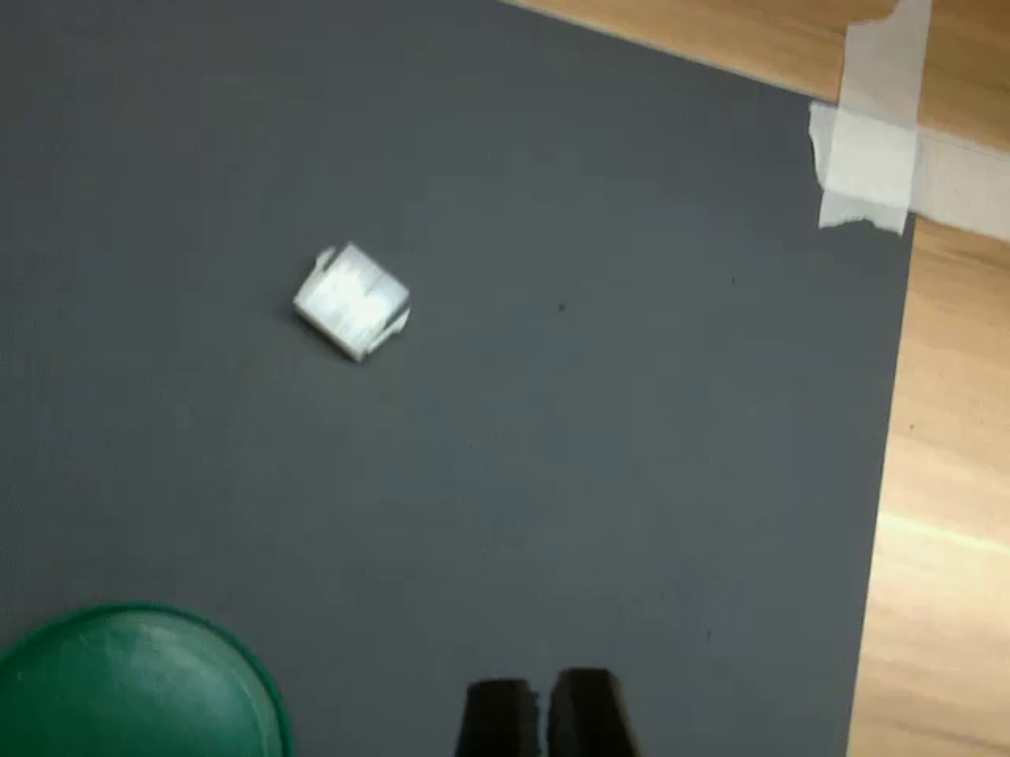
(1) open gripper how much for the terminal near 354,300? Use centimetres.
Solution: 3.1 centimetres
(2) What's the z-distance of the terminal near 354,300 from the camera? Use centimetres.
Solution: 27.6 centimetres
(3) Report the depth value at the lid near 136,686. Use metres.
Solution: 0.253 metres
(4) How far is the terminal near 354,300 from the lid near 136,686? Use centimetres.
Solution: 11.8 centimetres
